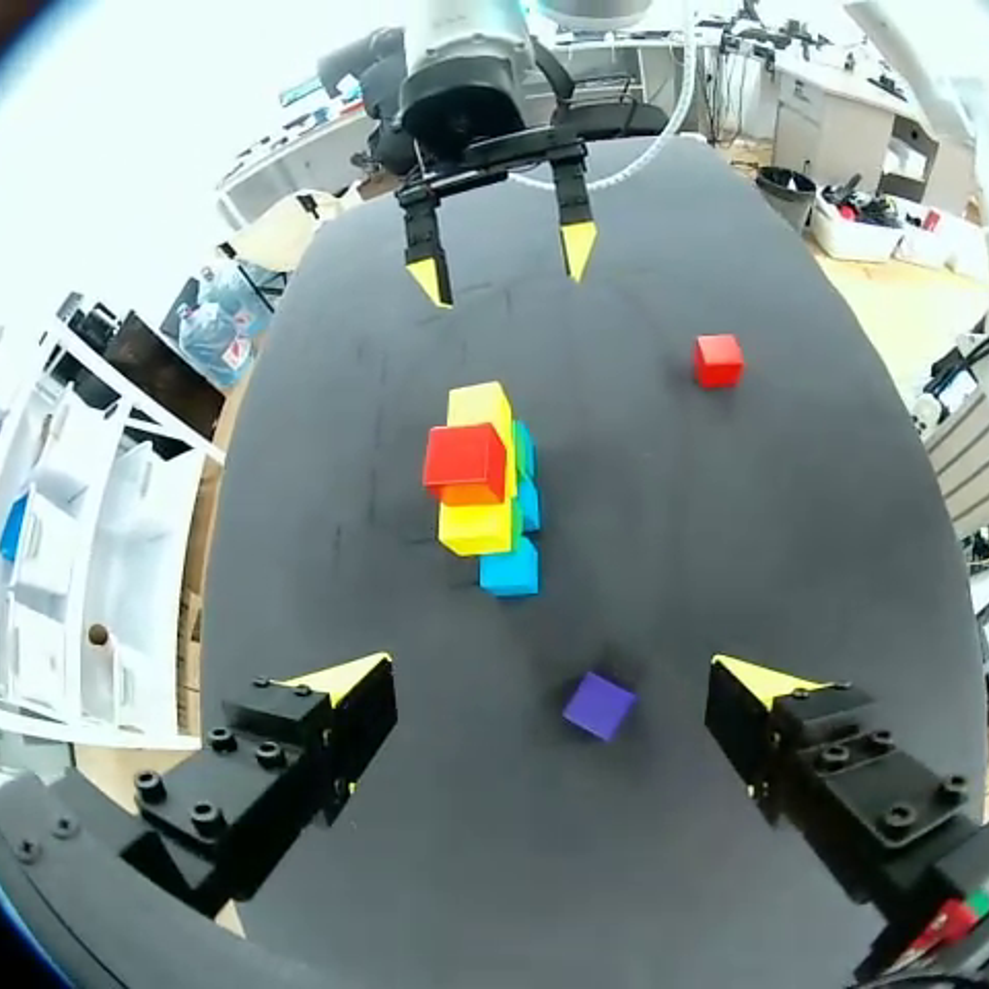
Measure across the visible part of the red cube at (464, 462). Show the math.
True span ≈ 3.5 cm
Edge pixels: (464, 427), (464, 503)
Span in pixels = 503 − 427 = 76 px
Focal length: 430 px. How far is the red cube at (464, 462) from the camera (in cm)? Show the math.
Distance = focal length × true span / span in pixels = 430 × 3.5 / 76 = 19.8 cm
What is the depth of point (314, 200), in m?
1.050
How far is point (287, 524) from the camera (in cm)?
33.9
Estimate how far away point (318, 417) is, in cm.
38.0
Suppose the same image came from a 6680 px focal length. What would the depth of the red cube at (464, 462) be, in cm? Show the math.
Distance = focal length × true span / span in pixels = 6680 × 3.5 / 76 = 307.6 cm
